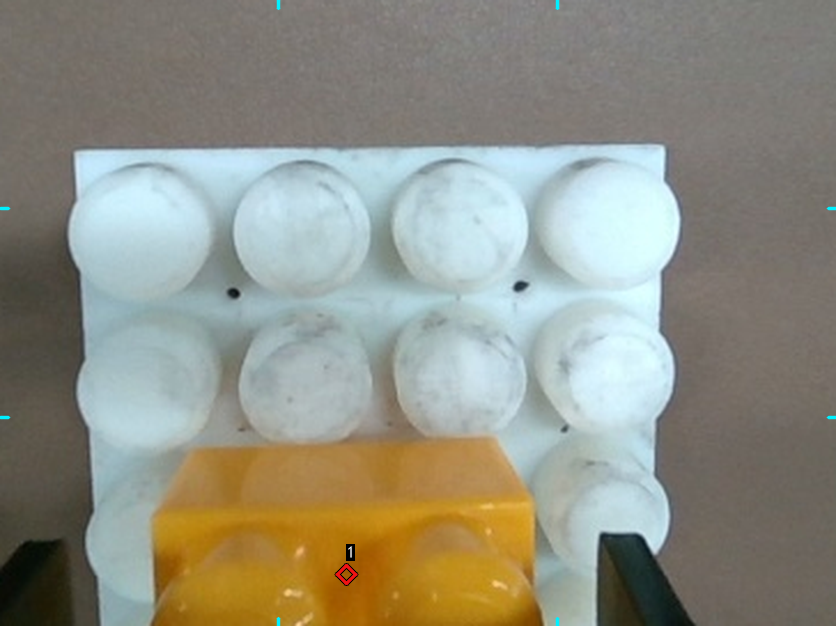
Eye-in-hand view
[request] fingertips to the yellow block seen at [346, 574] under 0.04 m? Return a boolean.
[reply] True
